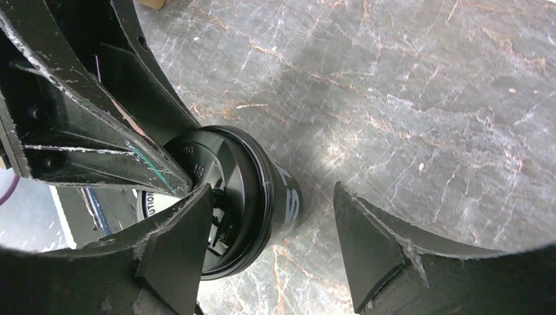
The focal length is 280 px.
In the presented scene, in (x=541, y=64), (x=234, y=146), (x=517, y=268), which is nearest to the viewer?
(x=517, y=268)

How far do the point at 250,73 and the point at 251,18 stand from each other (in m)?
0.062

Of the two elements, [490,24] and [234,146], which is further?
[490,24]

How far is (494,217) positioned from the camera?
0.589ft

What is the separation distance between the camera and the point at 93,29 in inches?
6.19

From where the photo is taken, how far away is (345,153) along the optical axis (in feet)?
0.745

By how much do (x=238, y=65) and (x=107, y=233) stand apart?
0.245m

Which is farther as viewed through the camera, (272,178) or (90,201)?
(90,201)

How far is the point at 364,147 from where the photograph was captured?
221 millimetres

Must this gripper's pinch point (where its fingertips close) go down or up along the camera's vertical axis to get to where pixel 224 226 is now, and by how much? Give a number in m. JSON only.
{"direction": "down", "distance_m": 0.018}

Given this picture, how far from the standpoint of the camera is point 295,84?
25.7 centimetres

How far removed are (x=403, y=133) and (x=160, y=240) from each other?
187mm

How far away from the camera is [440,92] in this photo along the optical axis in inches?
8.04

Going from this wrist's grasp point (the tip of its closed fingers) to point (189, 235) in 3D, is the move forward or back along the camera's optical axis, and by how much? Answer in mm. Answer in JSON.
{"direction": "back", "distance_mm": 41}

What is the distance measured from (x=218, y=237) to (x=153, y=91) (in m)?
0.097

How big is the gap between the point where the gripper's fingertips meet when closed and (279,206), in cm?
1.6

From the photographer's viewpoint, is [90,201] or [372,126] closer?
[372,126]

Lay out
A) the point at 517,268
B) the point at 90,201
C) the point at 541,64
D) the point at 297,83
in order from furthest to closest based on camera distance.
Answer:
the point at 90,201 → the point at 297,83 → the point at 541,64 → the point at 517,268

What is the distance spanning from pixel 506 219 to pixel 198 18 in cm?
34.2

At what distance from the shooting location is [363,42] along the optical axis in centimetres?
23.6

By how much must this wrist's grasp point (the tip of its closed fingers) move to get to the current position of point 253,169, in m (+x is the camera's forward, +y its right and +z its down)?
(0.002, -0.011, -0.011)

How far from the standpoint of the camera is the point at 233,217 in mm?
143

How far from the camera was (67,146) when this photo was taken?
0.142 metres

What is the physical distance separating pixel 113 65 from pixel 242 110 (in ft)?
0.421

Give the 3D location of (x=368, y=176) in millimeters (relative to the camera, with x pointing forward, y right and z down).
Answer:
(217, 70, 14)

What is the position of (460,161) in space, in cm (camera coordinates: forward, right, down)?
(19.2, 12.6, 0.2)

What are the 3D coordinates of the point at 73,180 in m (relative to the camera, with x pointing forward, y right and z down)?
(0.153, -0.110, 0.012)
